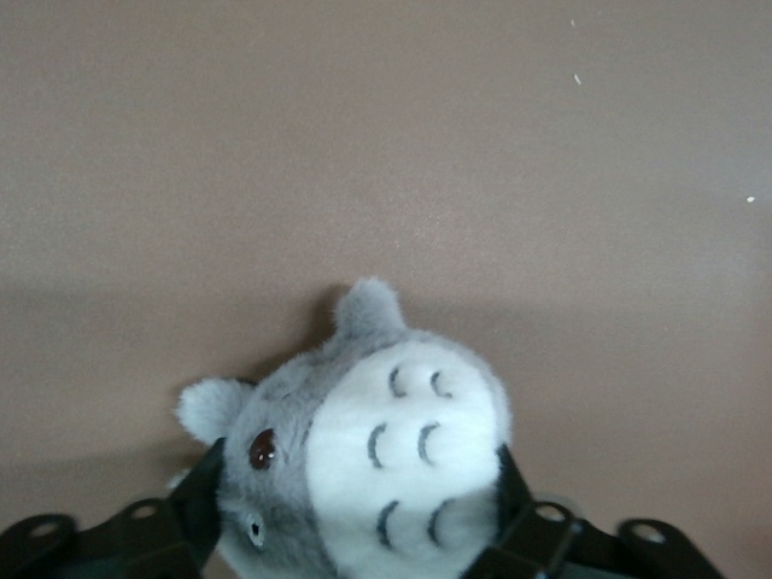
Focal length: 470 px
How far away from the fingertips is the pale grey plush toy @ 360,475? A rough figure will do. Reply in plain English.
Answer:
About 5 cm straight-line.
